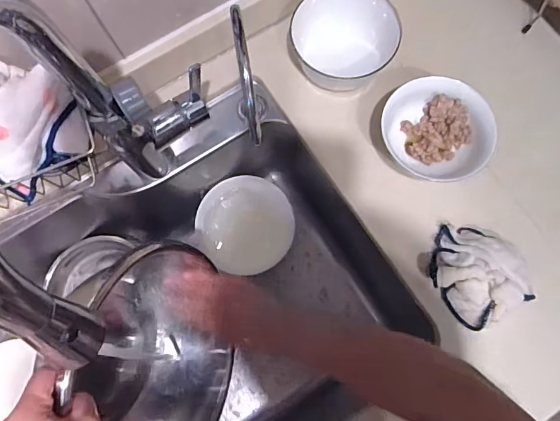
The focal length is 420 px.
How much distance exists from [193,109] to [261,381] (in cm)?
43.6

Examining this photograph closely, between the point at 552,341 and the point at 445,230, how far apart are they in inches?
7.17

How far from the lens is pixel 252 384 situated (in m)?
0.656

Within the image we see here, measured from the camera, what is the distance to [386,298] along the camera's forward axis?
0.641 m

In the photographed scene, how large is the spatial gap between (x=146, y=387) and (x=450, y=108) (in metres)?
0.511

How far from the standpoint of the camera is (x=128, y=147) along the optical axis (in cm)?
45.9

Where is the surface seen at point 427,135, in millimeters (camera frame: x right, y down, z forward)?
(178, -91, 502)

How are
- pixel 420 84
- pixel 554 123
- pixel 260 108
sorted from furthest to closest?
pixel 554 123, pixel 260 108, pixel 420 84

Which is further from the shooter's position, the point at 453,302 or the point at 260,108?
the point at 260,108

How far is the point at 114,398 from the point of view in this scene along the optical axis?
0.549m

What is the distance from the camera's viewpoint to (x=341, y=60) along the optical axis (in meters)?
0.535

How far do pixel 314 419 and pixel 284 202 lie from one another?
318 millimetres

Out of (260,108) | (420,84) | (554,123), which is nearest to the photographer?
(420,84)

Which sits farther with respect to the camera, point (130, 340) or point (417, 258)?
point (130, 340)

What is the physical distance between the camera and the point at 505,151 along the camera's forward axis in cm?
65.7

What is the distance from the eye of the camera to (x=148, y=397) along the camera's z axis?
541mm

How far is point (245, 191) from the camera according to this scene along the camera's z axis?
2.120 ft

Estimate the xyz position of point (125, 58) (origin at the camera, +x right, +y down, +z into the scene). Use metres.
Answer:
(-0.185, -0.183, 0.487)

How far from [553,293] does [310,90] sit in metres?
0.384

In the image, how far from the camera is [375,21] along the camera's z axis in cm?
50.1

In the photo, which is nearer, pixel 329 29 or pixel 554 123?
pixel 329 29

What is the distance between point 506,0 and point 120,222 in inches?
25.75

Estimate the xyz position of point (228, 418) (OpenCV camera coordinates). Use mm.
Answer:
(-78, 312, 645)
